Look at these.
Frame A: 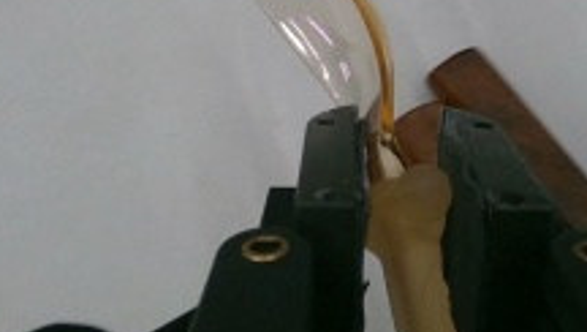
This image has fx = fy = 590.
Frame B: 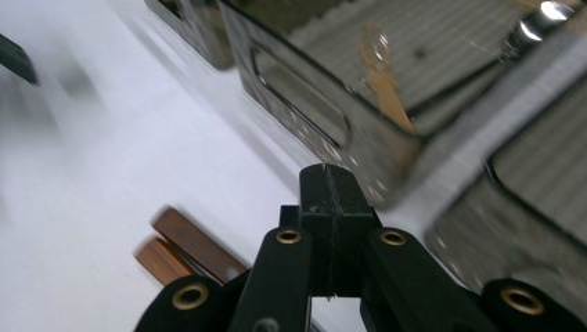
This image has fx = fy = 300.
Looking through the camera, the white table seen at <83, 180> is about twenty-one centimetres away.
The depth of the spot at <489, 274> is thirteen centimetres.
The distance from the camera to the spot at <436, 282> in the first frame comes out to nine centimetres.
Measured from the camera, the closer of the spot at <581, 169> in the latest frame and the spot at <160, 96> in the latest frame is the spot at <581, 169> in the latest frame.
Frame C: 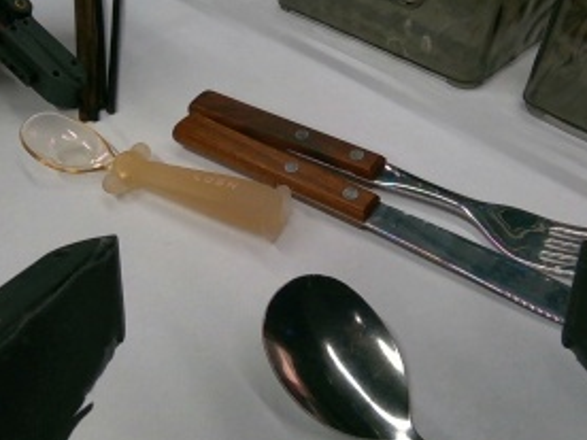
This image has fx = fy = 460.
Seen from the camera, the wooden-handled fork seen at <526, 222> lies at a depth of seventeen centimetres.
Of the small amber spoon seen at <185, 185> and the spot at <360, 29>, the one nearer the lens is the small amber spoon seen at <185, 185>.
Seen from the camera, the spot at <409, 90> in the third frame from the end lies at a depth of fifteen centimetres.
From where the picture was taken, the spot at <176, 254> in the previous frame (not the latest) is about sixteen centimetres away.
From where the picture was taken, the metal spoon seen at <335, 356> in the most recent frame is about thirteen centimetres away.
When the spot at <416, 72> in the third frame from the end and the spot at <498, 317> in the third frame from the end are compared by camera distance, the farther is the spot at <416, 72> in the third frame from the end.
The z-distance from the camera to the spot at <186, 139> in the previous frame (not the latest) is twenty-two centimetres.
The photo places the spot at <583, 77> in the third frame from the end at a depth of fifteen centimetres.
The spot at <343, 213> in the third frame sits seventeen centimetres from the camera.
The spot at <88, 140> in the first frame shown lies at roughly sixteen centimetres from the camera.
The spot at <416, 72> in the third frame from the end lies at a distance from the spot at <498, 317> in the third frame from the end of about nine centimetres.
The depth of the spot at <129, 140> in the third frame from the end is sixteen centimetres.
